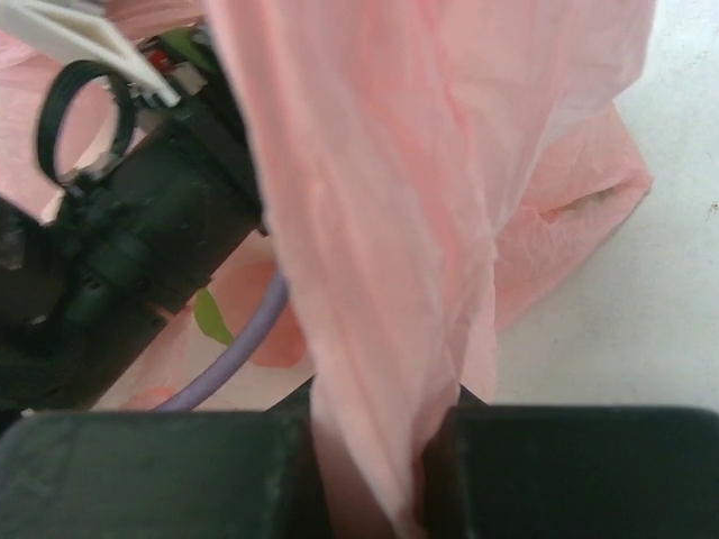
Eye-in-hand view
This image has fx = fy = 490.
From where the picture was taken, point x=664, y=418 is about 3.1cm away.
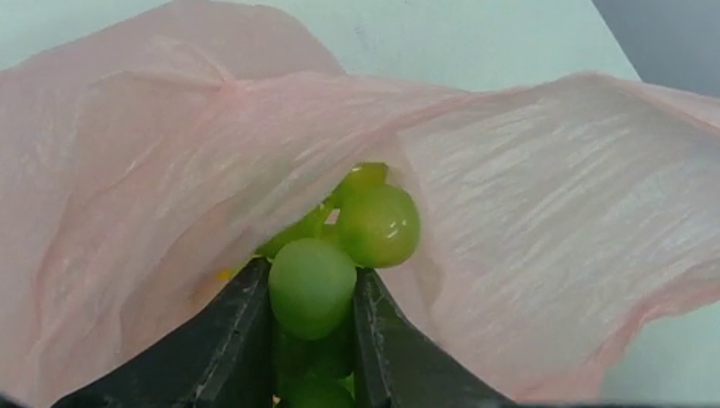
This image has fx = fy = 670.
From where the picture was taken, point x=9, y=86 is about 36.8cm away.
